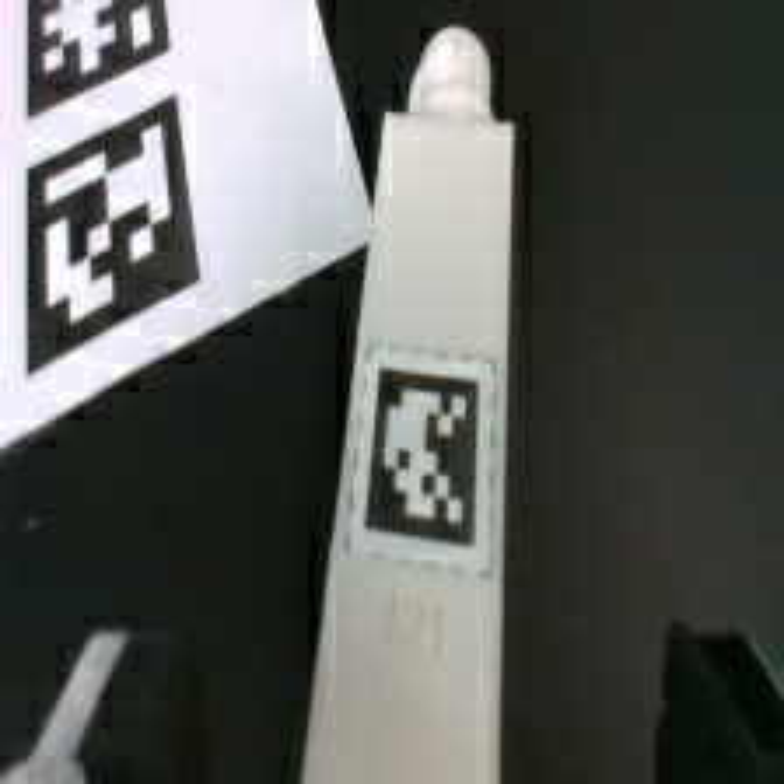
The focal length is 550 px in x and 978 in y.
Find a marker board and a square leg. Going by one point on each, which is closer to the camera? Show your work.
Marker board: pixel (141, 211), depth ≈ 16.9 cm
Square leg: pixel (439, 281), depth ≈ 11.6 cm
Comparison: 11.6 < 16.9
Answer: square leg
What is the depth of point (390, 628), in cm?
9.3
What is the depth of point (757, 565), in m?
0.124
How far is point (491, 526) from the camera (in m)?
0.098
